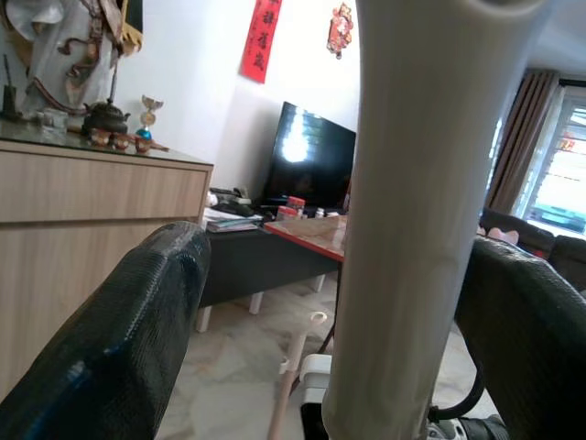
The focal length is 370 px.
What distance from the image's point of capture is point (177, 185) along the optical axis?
109.0 cm

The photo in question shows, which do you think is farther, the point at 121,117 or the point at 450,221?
the point at 121,117

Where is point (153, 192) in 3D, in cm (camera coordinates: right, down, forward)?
(-40.6, -8.6, 103.0)

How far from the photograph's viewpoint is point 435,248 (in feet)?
0.218

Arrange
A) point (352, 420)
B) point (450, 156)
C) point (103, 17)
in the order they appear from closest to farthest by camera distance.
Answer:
1. point (450, 156)
2. point (352, 420)
3. point (103, 17)

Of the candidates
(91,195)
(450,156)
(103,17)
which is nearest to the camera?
(450,156)

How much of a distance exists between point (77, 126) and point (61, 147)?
29.5cm

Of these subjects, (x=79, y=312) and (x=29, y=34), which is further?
(x=29, y=34)

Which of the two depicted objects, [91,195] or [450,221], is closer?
[450,221]

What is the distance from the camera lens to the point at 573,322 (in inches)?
2.41

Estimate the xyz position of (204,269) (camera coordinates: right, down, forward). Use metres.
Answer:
(-0.022, 0.011, 0.087)

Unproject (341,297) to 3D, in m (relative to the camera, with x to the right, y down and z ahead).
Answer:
(0.010, 0.016, 0.081)

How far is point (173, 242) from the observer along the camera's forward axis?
81mm

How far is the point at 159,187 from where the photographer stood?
1.041 m

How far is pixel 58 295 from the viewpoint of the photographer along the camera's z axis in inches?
36.41

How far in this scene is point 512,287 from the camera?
7.3 centimetres

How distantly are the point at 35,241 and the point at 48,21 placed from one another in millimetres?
610

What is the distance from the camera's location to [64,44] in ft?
3.364

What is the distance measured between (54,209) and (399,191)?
980 millimetres

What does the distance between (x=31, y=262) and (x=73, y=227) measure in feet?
0.391

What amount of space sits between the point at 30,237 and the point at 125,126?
1.241 feet

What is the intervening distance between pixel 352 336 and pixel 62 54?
4.192 ft

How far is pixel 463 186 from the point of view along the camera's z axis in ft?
0.206
